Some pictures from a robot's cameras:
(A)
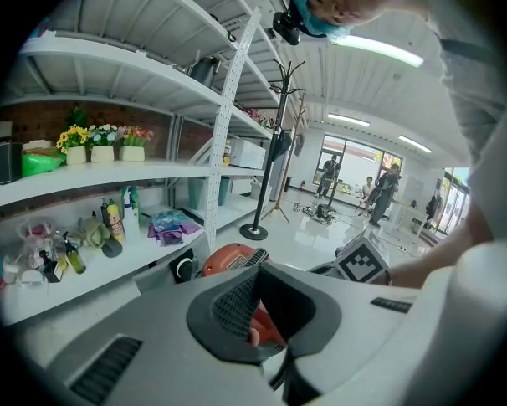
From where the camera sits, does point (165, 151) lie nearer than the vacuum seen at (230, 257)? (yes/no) No
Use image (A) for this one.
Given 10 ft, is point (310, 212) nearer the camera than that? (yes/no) Yes
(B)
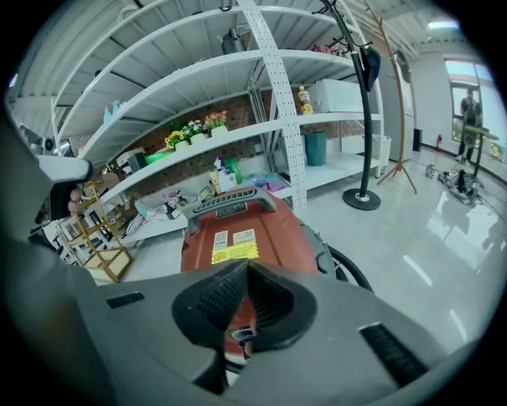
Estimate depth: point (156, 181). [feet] 4.0 ft
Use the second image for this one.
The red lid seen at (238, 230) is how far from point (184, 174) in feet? 4.4 ft
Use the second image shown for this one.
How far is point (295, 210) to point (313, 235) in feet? 2.1 ft
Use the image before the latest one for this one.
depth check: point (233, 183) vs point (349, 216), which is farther Point (349, 216)
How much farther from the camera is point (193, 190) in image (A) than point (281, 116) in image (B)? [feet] 1.6 ft
